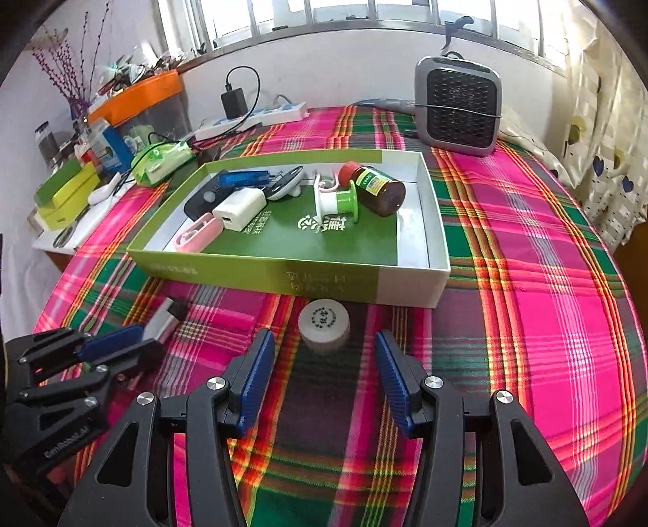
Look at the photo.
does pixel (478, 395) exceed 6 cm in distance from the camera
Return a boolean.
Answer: True
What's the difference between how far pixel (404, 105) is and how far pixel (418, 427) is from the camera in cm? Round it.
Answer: About 32 cm.
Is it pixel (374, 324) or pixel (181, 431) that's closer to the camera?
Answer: Pixel (181, 431).
